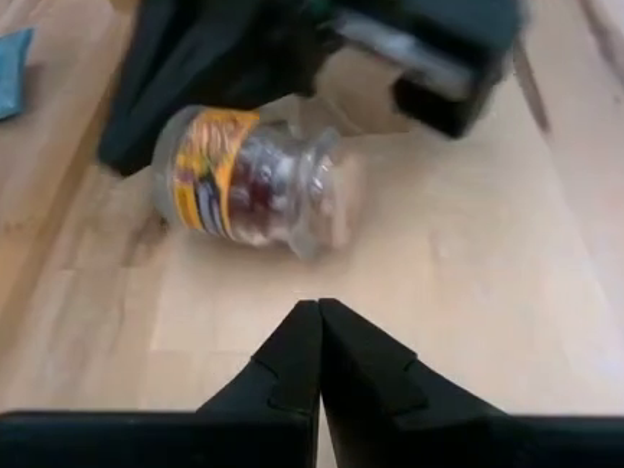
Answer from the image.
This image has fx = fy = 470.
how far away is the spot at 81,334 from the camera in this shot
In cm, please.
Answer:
13.5 cm
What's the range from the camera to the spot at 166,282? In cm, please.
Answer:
14.5 cm
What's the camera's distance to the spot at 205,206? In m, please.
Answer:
0.126 m
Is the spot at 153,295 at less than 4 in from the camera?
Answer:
no
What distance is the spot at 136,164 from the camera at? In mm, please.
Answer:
146 mm
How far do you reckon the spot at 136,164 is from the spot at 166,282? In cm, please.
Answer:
3.9 cm
